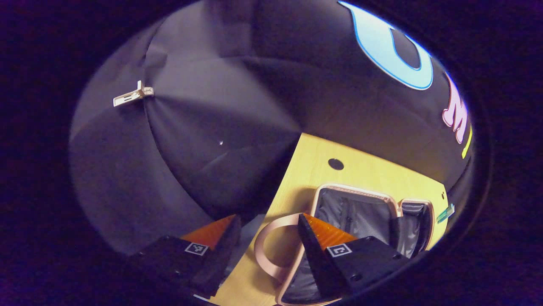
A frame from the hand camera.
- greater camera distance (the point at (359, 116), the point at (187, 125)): The point at (359, 116).
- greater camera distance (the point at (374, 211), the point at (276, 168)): The point at (276, 168).
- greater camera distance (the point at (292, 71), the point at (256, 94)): The point at (256, 94).
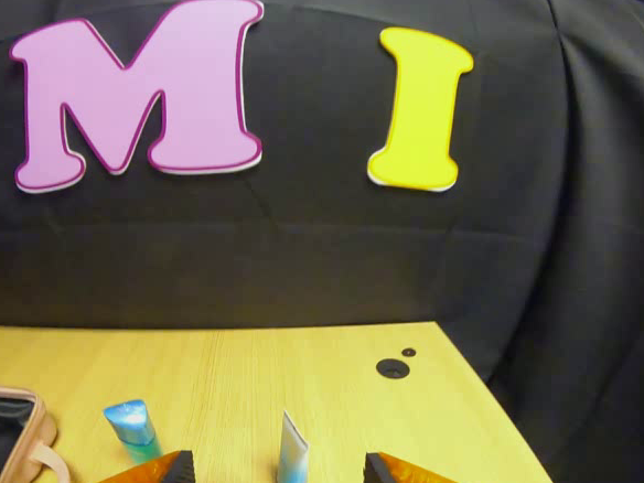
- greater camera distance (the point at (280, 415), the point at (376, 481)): The point at (280, 415).
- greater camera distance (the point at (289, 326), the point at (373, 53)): The point at (289, 326).
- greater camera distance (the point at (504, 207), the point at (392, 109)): The point at (504, 207).
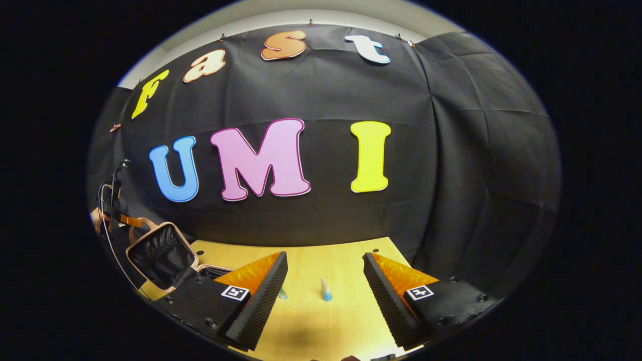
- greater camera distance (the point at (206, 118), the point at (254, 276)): The point at (206, 118).
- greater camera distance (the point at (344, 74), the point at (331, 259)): The point at (331, 259).
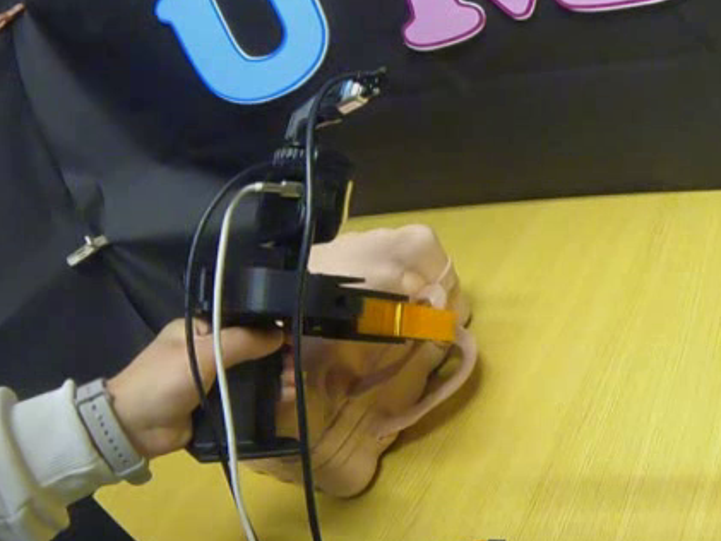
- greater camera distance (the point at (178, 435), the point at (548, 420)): The point at (548, 420).
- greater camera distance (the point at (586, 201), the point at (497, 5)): The point at (586, 201).
